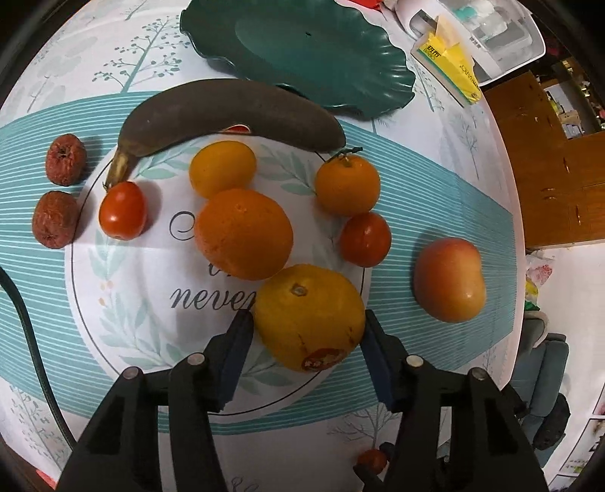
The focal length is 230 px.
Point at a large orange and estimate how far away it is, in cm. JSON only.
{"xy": [244, 234], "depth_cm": 9.3}
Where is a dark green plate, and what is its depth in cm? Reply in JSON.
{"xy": [351, 65], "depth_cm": 16.8}
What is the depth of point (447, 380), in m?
0.064
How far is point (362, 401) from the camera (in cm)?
15.2
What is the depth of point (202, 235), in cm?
9.3
